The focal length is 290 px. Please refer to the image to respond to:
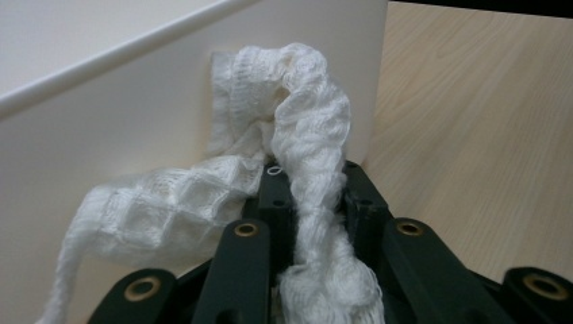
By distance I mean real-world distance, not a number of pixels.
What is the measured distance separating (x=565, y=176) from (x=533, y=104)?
0.259 feet

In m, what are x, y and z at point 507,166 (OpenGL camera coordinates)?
(0.157, -0.003, -0.207)

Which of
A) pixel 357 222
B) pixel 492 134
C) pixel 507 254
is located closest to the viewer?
pixel 357 222

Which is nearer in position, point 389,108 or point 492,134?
point 492,134

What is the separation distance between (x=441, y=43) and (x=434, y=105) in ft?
0.385

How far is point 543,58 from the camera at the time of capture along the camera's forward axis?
0.933ft

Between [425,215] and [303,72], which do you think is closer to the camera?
[303,72]

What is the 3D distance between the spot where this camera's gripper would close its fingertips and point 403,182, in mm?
123

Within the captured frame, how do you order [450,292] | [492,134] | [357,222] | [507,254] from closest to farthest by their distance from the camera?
[450,292], [357,222], [507,254], [492,134]

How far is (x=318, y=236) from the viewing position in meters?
0.074

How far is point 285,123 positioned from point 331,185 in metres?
0.023

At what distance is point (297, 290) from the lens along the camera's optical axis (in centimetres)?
6.4

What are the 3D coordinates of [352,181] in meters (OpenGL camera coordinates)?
(0.020, -0.006, -0.089)

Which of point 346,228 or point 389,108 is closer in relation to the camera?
point 346,228

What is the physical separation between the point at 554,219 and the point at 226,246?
0.209m

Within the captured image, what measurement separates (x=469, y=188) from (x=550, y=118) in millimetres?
105

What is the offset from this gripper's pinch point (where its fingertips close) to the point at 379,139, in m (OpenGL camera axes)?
(0.067, 0.026, -0.131)

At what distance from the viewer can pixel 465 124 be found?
0.241 meters

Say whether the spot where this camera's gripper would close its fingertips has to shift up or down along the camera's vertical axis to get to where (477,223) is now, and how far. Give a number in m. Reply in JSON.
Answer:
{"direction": "down", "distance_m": 0.031}

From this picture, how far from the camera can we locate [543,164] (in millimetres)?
204

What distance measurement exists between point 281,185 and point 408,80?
25.9 cm

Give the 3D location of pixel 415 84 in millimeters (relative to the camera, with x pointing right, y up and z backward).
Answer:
(127, 77, -288)

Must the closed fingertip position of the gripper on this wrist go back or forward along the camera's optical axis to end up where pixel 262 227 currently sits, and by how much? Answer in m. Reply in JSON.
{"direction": "back", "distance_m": 0.043}

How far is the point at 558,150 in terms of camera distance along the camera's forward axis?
0.689ft

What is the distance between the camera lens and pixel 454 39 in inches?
13.12

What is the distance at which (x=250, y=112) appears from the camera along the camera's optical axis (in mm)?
88

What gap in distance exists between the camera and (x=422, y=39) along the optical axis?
34.4 centimetres
